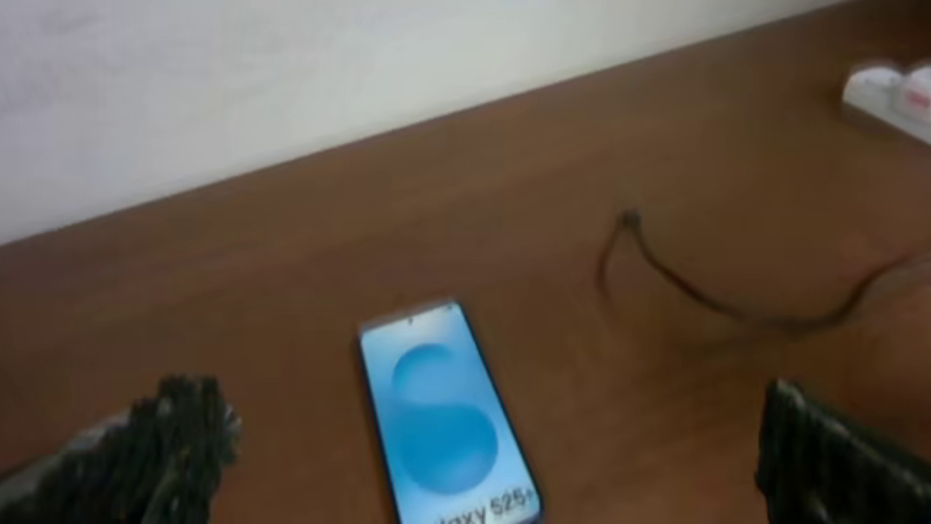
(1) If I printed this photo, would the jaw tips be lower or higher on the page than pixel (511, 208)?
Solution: lower
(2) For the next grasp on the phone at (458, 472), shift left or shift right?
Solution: left
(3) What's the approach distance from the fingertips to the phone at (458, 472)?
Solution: 14.6 cm
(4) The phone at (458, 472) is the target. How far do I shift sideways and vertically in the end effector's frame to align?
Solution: left by 2.5 cm / down by 19.5 cm
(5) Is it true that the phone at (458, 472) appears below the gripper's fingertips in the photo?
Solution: yes
